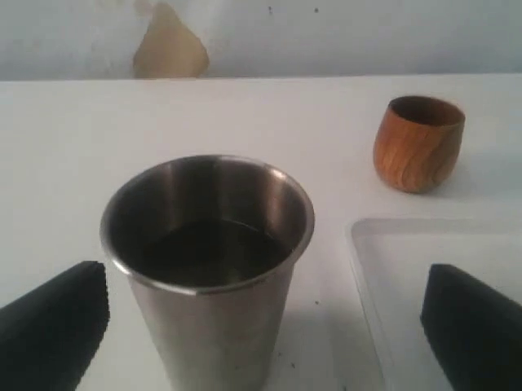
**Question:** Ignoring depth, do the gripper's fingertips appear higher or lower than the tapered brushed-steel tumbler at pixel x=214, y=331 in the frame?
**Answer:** higher

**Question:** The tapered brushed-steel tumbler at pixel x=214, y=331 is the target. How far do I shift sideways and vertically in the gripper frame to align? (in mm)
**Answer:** 20 left and 45 down

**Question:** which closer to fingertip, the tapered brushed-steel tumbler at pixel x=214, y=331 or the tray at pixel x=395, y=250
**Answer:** tapered brushed-steel tumbler

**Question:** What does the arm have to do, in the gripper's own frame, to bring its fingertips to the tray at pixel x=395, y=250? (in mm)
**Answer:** 111 right, 102 down and 190 forward

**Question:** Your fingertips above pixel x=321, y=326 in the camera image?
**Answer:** yes

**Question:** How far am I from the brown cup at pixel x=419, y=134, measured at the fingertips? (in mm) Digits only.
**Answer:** 270

